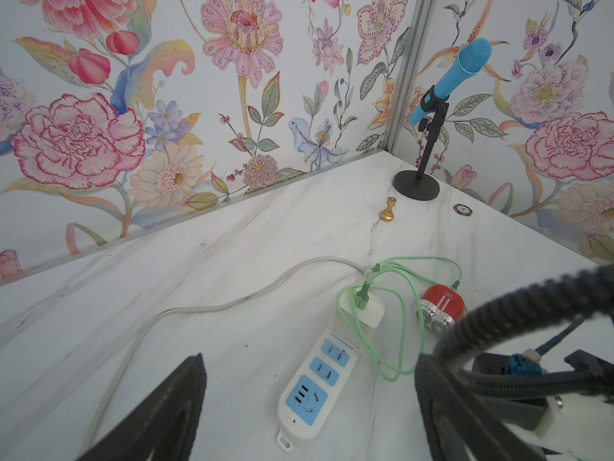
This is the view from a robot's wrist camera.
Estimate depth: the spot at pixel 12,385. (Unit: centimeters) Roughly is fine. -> 29 centimeters
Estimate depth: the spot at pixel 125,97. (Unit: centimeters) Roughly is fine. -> 38 centimeters
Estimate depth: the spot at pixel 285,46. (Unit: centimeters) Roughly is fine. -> 49 centimeters
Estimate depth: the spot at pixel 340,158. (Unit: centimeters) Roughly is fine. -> 76 centimeters
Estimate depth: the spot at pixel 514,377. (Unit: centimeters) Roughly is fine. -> 17 centimeters
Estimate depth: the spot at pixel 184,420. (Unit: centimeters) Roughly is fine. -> 8 centimeters
